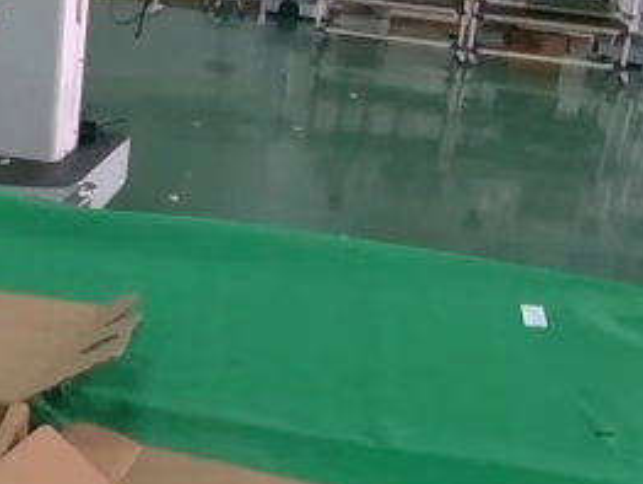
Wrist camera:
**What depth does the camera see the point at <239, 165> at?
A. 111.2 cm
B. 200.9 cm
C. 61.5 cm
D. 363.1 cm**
D

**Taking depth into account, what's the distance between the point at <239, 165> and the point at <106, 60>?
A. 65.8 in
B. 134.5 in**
A

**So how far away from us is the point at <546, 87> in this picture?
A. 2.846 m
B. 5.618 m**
B

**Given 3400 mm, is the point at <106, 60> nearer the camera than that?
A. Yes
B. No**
B

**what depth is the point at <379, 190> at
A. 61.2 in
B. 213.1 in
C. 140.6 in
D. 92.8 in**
C

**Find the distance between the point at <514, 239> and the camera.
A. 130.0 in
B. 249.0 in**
A

